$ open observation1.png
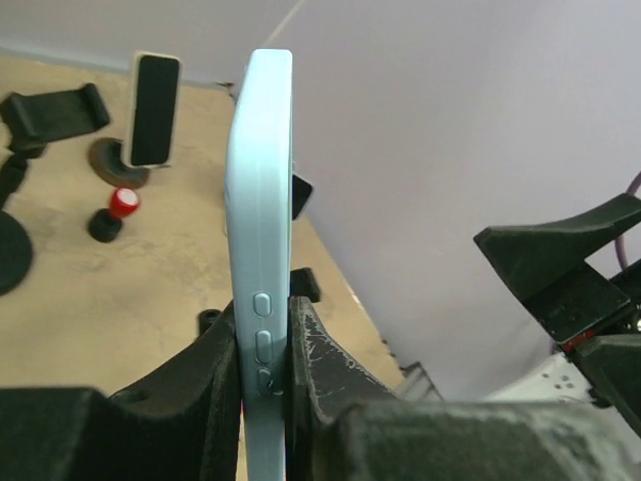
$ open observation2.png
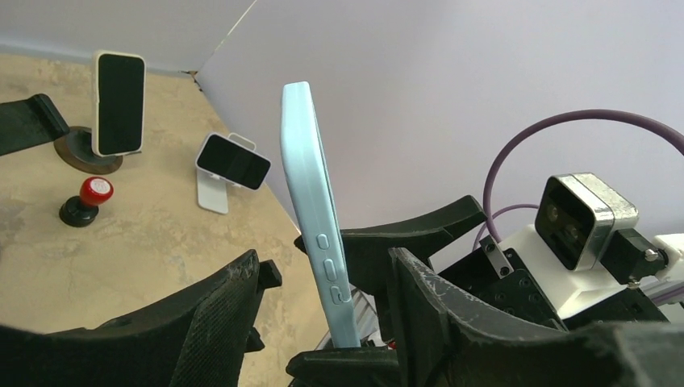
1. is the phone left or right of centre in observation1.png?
left
